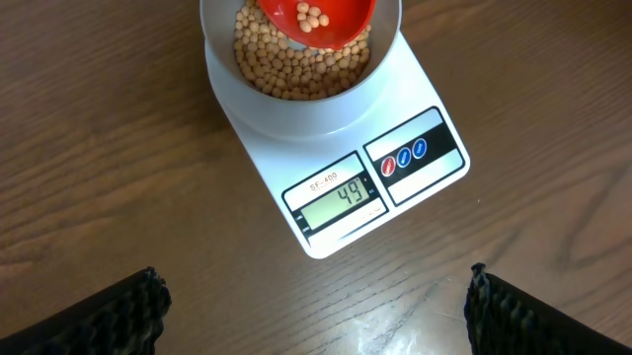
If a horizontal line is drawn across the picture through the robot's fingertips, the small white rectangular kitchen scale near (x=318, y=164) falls above it.
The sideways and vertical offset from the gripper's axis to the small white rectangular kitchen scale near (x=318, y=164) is 1 millimeter right and 26 millimeters down.
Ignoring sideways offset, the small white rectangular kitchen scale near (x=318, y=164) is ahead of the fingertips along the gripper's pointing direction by 155 millimeters.
